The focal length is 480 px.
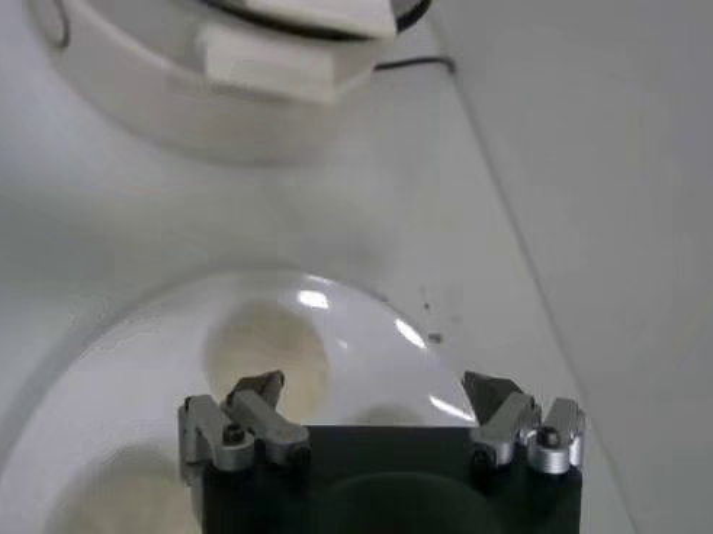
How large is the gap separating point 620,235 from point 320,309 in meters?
0.278

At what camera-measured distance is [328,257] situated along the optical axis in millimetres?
394

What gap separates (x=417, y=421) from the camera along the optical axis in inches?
14.10

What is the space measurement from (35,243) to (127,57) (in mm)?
133

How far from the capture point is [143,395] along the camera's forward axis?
0.285 m

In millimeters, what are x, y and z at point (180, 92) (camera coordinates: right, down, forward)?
(-120, -119, 327)

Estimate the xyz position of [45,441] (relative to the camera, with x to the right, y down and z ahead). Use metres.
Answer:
(-0.163, 0.091, 0.248)

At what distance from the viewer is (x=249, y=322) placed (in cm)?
33.1

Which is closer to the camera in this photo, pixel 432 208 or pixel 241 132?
pixel 241 132

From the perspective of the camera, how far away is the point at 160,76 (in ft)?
1.036

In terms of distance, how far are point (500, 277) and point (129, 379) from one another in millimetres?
338

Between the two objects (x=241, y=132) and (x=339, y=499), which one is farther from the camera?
(x=241, y=132)

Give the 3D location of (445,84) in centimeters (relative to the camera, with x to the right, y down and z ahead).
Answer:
(10.3, -21.3, 56.5)

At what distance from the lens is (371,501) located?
0.420ft

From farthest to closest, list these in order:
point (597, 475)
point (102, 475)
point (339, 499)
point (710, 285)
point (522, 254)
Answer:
point (522, 254) → point (597, 475) → point (710, 285) → point (102, 475) → point (339, 499)

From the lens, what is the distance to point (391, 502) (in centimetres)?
12.8

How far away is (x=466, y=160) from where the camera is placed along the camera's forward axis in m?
0.523

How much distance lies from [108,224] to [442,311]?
0.892ft

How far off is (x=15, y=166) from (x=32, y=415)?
168 millimetres

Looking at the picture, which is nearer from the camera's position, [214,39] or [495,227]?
[214,39]

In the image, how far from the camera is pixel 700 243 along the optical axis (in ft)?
1.212

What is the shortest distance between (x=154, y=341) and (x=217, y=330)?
40mm

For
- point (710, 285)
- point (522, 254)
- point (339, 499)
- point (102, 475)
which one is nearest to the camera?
point (339, 499)
